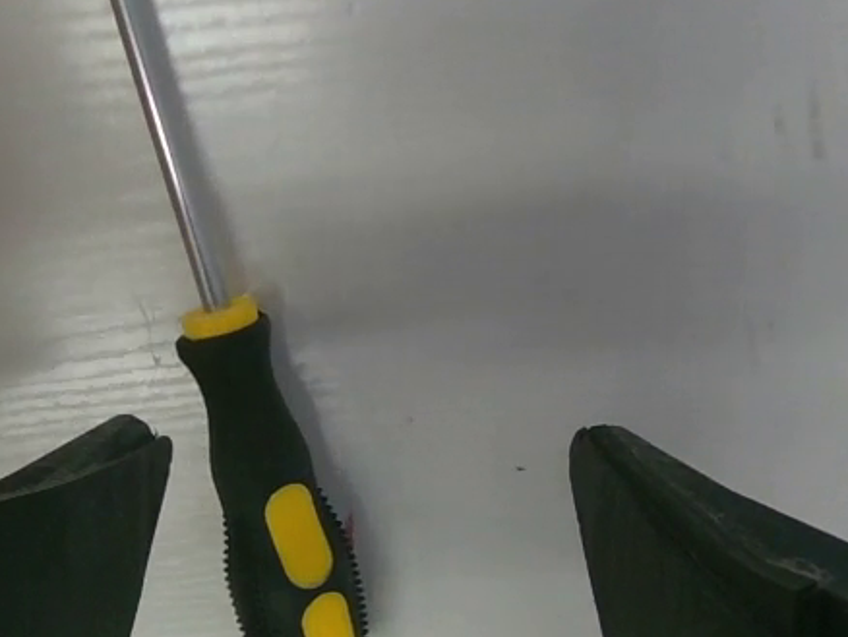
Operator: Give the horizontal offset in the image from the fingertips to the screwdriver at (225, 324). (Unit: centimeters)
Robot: Left 3.2 centimeters
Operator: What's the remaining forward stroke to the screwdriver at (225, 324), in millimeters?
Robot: 38 millimeters
